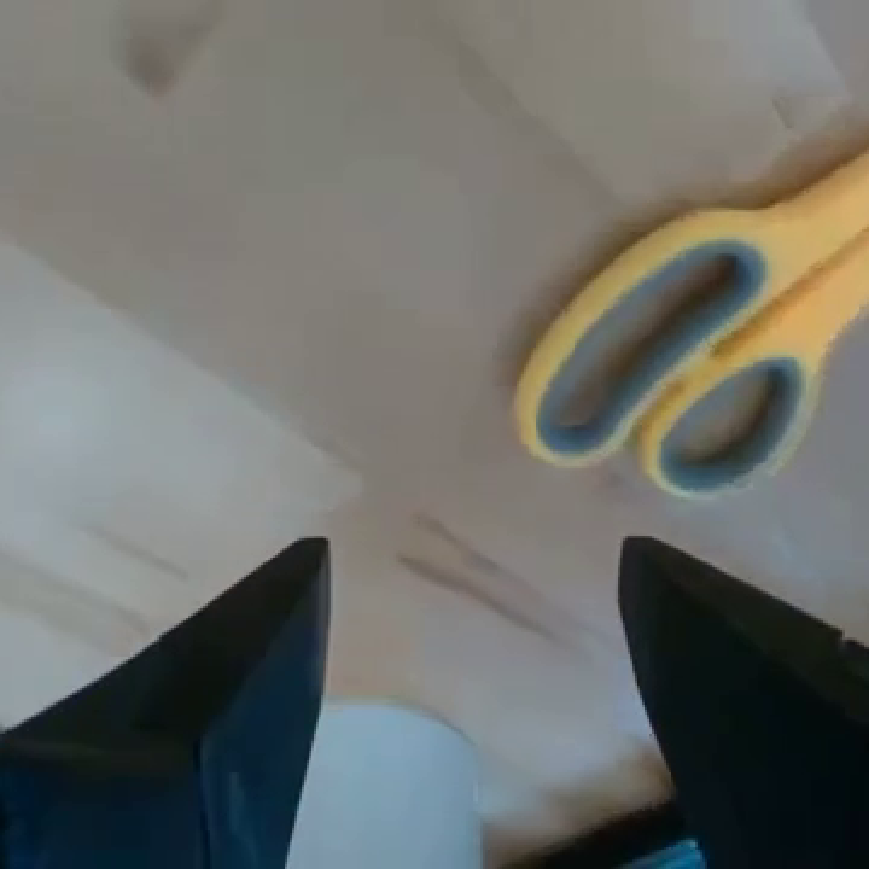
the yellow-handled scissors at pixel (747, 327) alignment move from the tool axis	Right: 6.4 cm, then up: 1.8 cm
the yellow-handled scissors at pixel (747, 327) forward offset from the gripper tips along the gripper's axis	7.5 cm
